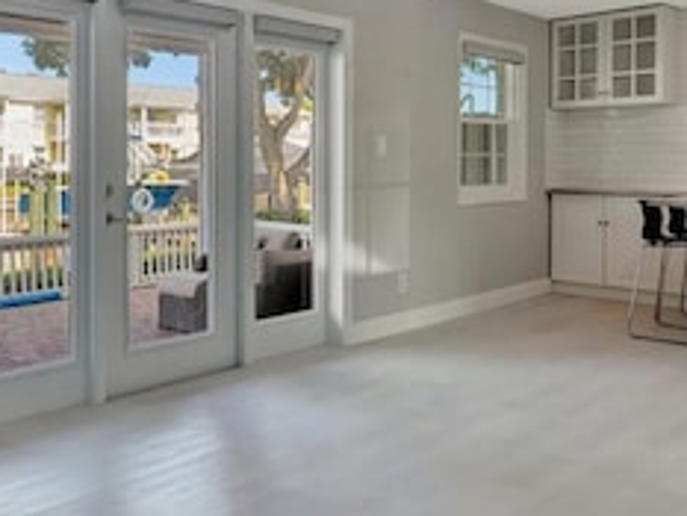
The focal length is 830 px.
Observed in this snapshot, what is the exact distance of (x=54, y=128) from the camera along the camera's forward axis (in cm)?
369

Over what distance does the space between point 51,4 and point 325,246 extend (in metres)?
2.28

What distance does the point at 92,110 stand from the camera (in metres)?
3.77

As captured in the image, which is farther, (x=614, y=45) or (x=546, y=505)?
(x=614, y=45)

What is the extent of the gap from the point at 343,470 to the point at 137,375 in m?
1.38

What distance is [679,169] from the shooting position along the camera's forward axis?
23.0ft

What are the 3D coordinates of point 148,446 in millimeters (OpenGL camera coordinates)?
(-803, -747, -3419)

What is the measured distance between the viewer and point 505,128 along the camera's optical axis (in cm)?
690

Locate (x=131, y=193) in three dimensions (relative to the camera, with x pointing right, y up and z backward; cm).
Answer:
(-106, 33, -403)

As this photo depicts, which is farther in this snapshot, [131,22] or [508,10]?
[508,10]

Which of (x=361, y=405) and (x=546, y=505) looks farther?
(x=361, y=405)

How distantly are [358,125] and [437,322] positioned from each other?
64.1 inches

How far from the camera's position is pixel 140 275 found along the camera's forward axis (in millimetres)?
4159

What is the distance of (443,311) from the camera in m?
6.13

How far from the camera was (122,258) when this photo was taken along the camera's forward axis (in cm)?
399

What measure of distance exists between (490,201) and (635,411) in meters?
2.81

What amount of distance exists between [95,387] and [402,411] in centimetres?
144

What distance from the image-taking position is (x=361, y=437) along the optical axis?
3.60 meters

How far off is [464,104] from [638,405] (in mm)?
2881

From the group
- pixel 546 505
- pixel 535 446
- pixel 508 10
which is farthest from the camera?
pixel 508 10

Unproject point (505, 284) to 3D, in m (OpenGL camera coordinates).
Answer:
(1.25, -0.17, -6.84)

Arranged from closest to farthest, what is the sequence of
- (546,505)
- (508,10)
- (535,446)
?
(546,505) → (535,446) → (508,10)

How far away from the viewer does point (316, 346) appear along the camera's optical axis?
5195mm
